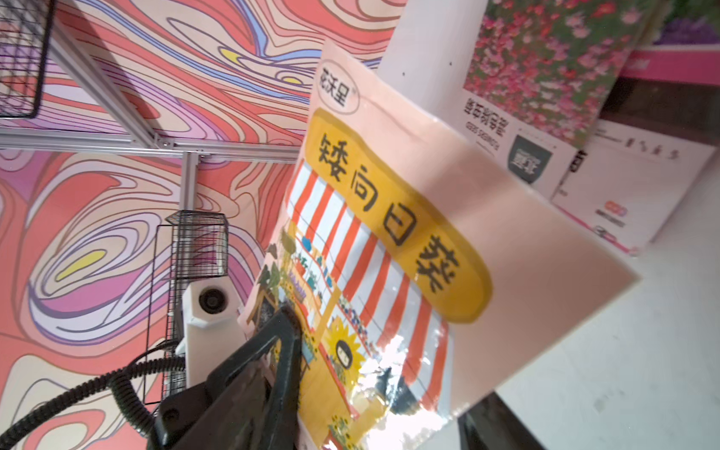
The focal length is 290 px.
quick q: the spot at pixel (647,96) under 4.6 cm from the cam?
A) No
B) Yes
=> A)
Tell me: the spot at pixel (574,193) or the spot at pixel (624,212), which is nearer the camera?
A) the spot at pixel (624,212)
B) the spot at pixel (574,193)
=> A)
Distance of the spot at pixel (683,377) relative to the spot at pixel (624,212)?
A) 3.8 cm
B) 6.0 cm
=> B)
